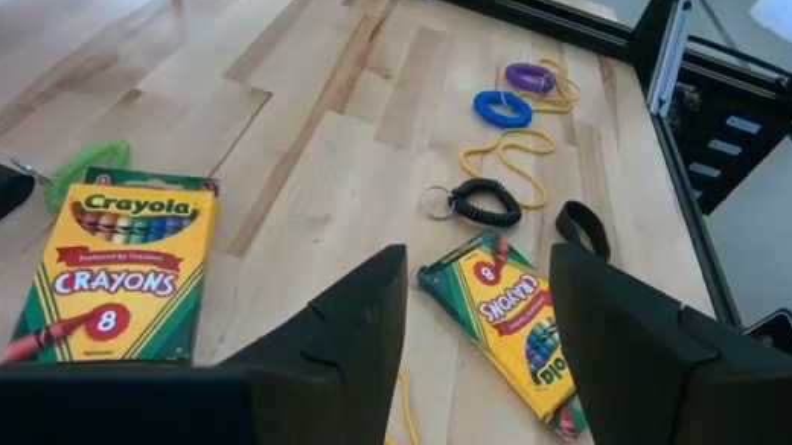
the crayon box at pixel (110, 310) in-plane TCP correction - 16.3 cm to the left; 8.1 cm down
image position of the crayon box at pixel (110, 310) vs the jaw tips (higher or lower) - lower
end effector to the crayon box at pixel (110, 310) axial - 9.6 cm
